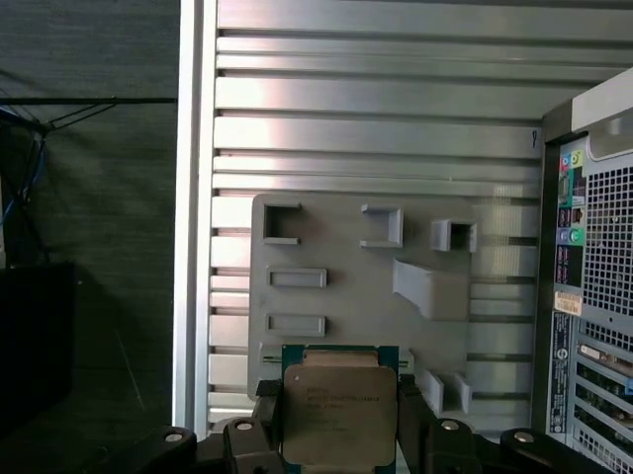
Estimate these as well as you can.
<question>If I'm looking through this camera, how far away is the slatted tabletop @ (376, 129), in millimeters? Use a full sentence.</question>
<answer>The camera is separated from the slatted tabletop @ (376, 129) by 391 millimetres.</answer>
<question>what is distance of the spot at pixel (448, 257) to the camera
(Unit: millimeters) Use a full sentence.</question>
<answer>The distance from the camera to the spot at pixel (448, 257) comes out to 387 millimetres.</answer>
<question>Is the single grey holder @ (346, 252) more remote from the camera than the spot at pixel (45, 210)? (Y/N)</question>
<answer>N</answer>
